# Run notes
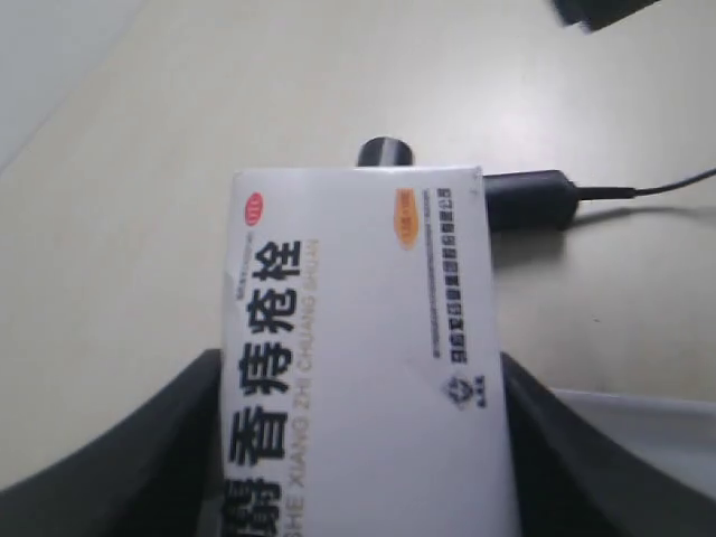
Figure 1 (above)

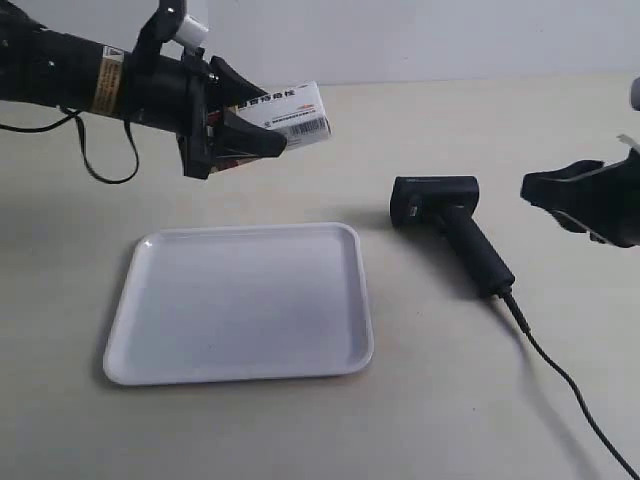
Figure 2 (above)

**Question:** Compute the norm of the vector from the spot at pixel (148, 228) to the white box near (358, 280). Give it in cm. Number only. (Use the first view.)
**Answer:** 33.4

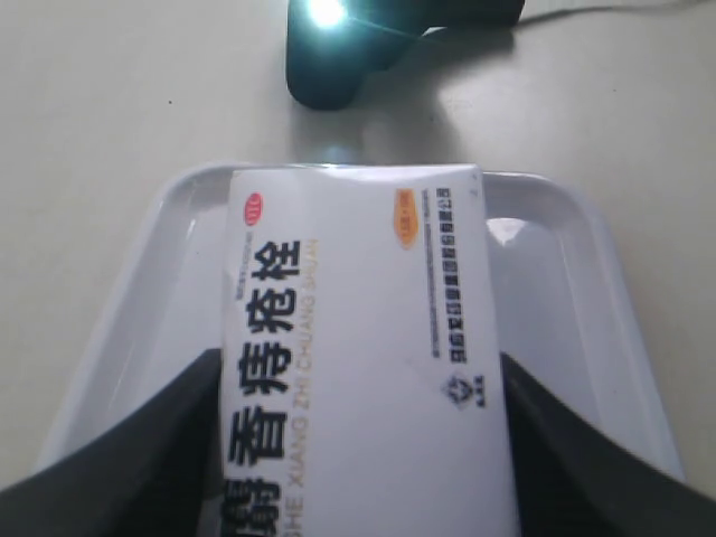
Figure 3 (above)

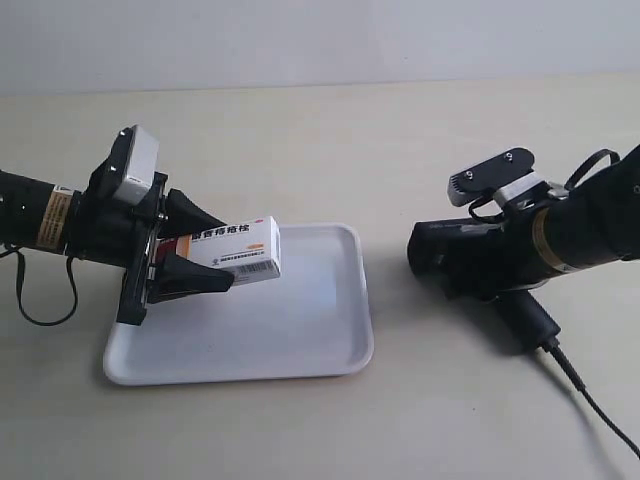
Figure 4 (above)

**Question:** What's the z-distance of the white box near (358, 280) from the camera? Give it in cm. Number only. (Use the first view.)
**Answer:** 10.0

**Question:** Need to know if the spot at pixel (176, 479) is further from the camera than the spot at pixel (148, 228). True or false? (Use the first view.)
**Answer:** False

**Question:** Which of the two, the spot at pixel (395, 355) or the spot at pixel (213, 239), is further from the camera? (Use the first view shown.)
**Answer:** spot at pixel (213, 239)

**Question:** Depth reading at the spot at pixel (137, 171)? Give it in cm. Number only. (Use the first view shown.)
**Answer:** 44.6

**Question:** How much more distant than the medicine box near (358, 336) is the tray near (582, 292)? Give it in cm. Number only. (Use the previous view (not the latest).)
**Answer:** 12.1

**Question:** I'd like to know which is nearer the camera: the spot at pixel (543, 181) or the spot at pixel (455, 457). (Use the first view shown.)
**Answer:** spot at pixel (455, 457)

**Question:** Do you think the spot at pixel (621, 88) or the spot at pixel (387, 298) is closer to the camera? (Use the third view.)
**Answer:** spot at pixel (387, 298)

